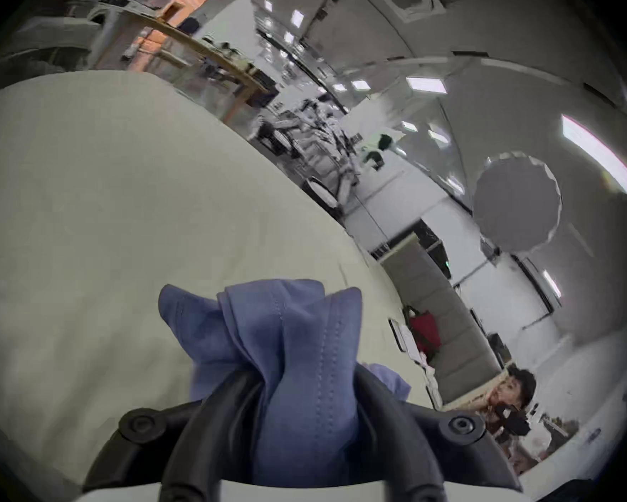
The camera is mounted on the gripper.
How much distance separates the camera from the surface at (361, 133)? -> 17.4 feet
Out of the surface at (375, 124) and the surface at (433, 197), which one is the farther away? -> the surface at (375, 124)
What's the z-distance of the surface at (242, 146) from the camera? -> 2.7 feet
